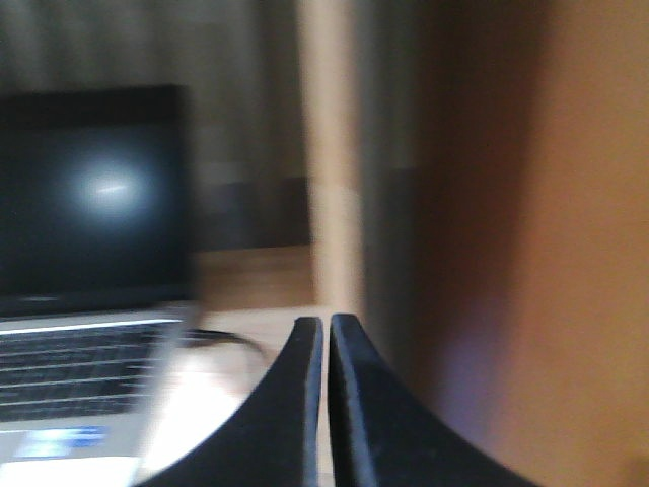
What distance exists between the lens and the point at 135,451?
33.9 centimetres

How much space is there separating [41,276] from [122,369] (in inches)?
5.94

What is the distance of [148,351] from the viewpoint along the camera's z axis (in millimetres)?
429

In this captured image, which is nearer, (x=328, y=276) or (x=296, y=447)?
(x=296, y=447)

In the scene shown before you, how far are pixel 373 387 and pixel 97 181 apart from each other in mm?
463

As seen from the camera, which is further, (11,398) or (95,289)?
(95,289)

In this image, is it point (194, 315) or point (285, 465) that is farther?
point (194, 315)

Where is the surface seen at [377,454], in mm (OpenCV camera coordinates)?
(7, 29, 65)

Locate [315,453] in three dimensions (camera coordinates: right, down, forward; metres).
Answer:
(-0.001, 0.030, 0.067)

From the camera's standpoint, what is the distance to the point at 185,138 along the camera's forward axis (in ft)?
1.648

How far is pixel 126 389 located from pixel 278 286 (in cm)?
18.7

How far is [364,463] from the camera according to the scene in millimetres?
63

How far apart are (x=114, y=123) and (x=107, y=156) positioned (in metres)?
0.033

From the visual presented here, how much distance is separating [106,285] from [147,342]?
8.9 cm

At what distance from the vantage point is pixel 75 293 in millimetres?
492

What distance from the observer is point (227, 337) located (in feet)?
1.461

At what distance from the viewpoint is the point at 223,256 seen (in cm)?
60.6

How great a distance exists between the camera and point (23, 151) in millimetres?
474

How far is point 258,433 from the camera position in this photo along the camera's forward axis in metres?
0.070

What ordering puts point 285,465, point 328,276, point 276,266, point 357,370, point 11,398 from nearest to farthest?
point 285,465 < point 357,370 < point 328,276 < point 11,398 < point 276,266

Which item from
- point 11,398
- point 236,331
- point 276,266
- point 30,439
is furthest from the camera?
point 276,266

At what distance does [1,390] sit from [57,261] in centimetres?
13.1

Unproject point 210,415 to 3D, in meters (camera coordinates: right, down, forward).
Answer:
(-0.086, 0.142, 0.382)
